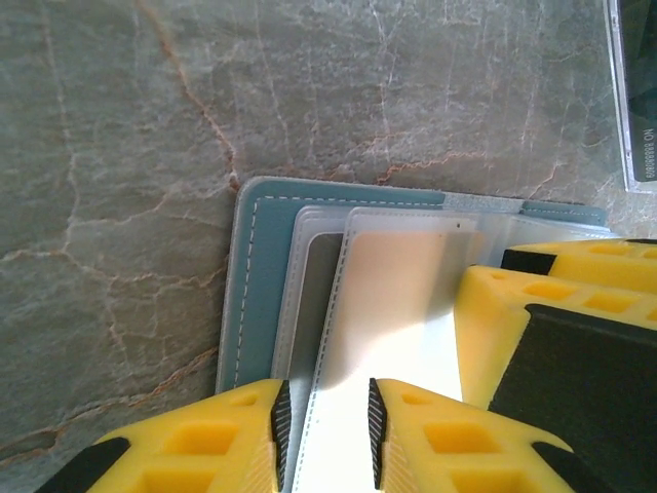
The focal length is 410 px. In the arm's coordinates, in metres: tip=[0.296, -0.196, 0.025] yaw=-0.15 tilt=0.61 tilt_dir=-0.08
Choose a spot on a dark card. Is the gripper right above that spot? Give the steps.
Dark card: pixel (639, 92)
Going straight down, the gripper lands at: (305, 372)
Gap right in the image ≈ 0.139 m
Gap up in the image ≈ 0.059 m
Image right, in the arm's axes = (cos(yaw), sin(yaw)) = (cos(-0.15), sin(-0.15)) = (0.989, -0.149)
Image up, in the arm's axes = (-sin(yaw), cos(yaw)) = (0.149, 0.989)
Move = gap right * image right + gap up * image up = 0.139 * (0.989, -0.149) + 0.059 * (0.149, 0.989) = (0.146, 0.038) m
Target = tip + move = (0.296, -0.196) + (0.146, 0.038) = (0.442, -0.158) m
Length of the move = sqrt(0.146^2 + 0.038^2) = 0.151 m
Lined up (within 0.02 m)? 0.151 >= 0.02, so no
